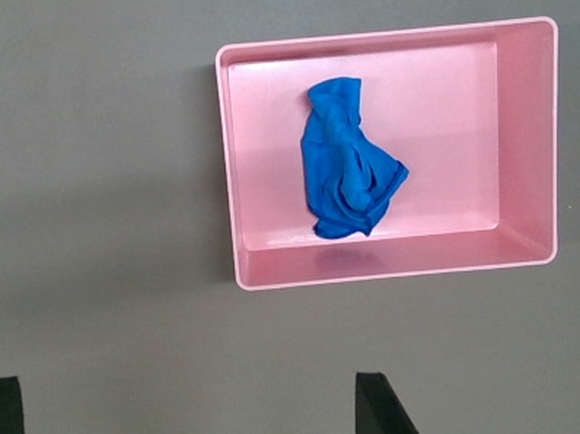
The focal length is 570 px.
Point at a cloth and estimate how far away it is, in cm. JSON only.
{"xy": [354, 178], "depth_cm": 57.7}
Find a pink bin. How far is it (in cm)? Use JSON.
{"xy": [458, 98], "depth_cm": 61.7}
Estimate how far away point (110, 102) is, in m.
0.62
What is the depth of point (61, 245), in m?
0.65
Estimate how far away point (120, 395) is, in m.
0.68
